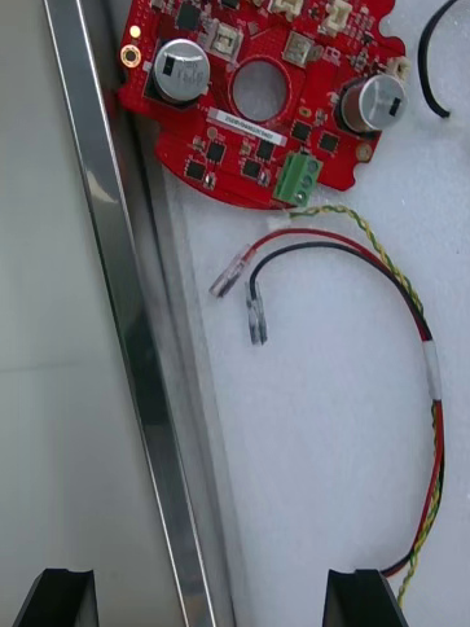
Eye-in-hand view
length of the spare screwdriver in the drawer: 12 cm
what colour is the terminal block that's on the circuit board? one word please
green
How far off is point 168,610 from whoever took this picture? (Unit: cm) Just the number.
21.7
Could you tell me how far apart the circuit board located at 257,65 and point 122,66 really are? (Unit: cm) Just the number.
4.3
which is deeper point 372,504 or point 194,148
point 372,504
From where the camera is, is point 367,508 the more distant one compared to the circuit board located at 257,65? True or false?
True.
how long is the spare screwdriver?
12 cm
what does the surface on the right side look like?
white and foam-like
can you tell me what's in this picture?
a red circuit board and some thin wires lie on a white surface beside a shiny metal edge, with two dark gripper tips at the bottom.
